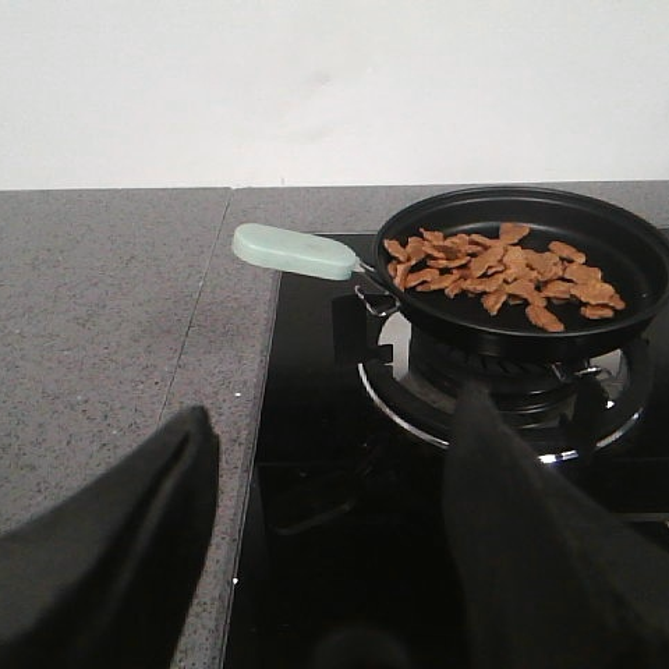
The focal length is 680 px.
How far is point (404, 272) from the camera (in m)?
0.397
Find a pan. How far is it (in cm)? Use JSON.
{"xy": [637, 258], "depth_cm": 40.6}
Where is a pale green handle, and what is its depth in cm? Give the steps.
Pixel: (271, 247)
Endpoints: (232, 239), (357, 264)
Apparent span = √((357 - 232)² + (264 - 239)²) = 127 px
True span ≈ 6.5 cm
Depth = focal length · true span / apparent span = 680 · 6.5 / 127 = 34.8 cm
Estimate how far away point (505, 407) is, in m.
0.383
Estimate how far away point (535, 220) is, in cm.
45.4
